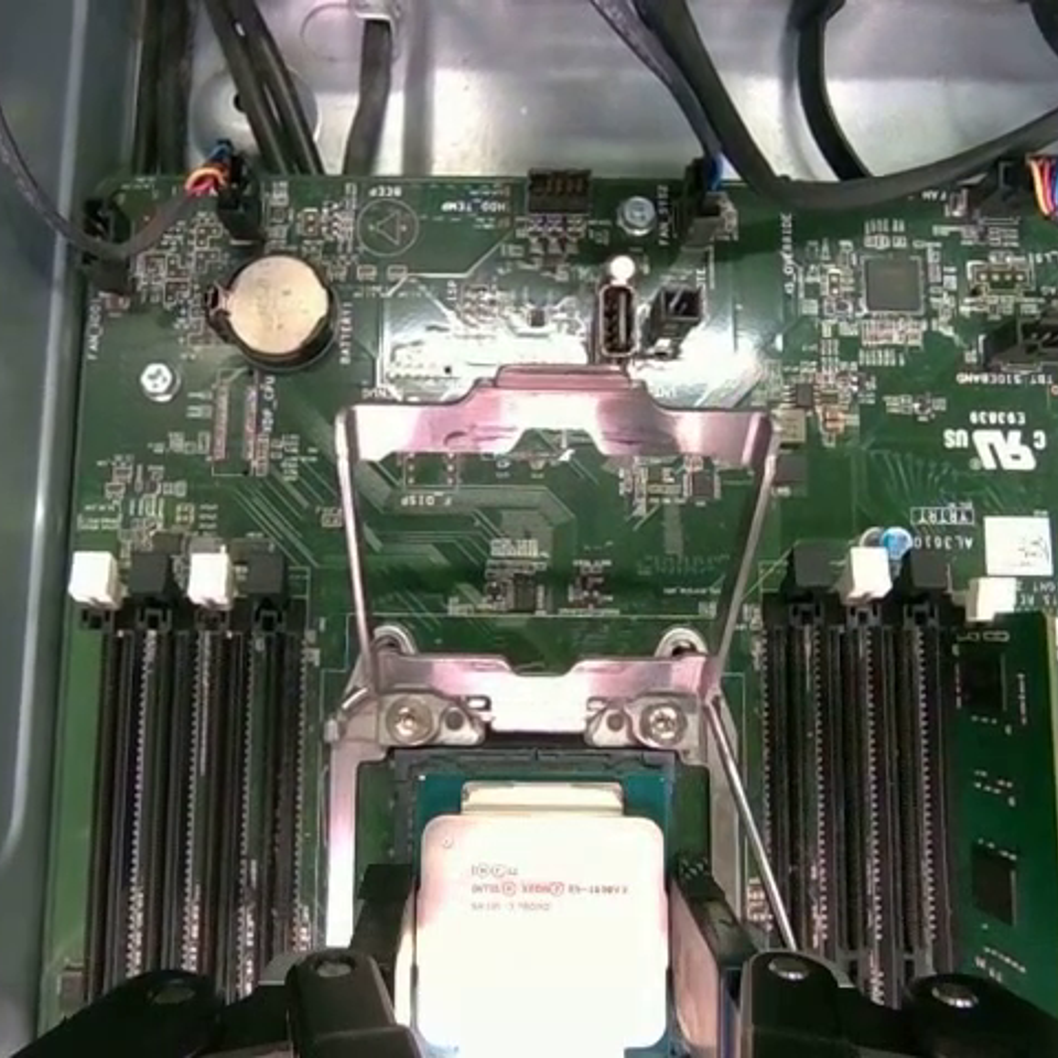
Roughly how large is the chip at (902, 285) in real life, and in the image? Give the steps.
True span ≈ 1.2 cm
Edge pixels: (865, 285), (922, 285)
Span in the image = 922 - 865 = 57 px
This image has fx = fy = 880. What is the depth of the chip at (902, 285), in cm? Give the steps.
Depth = focal length · true span / span in the image = 880 · 1.2 / 57 = 18.5 cm
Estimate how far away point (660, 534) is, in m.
0.169
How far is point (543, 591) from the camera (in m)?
0.168
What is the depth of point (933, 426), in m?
0.172
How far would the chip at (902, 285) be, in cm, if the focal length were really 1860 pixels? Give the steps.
Depth = focal length · true span / span in the image = 1860 · 1.2 / 57 = 39.2 cm
